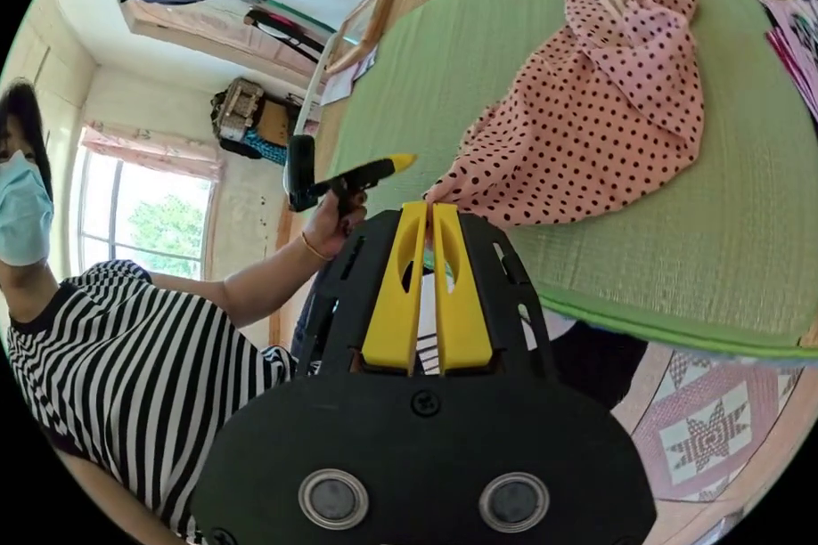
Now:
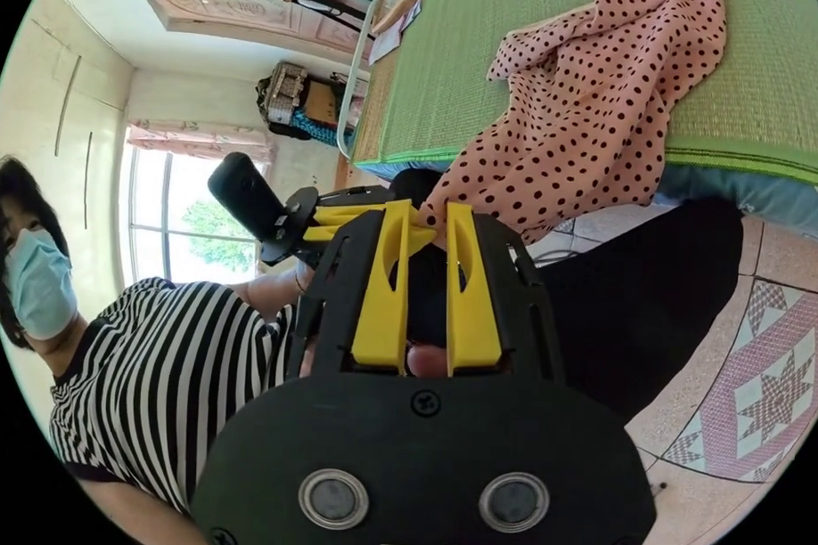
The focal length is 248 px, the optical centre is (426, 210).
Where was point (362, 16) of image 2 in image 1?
[320, 49]
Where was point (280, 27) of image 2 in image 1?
[239, 43]
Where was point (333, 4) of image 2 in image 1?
[293, 33]
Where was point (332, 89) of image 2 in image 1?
[287, 110]
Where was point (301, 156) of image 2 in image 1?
[251, 175]
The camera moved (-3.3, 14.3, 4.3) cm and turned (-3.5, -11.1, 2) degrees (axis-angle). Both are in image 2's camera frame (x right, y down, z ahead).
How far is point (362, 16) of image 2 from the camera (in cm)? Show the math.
In image 1: (320, 49)
Lens distortion: too large to triangulate
Depth ≈ 107.9 cm
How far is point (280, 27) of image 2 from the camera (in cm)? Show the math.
In image 1: (239, 43)
Lens distortion: too large to triangulate
Depth ≈ 142.4 cm
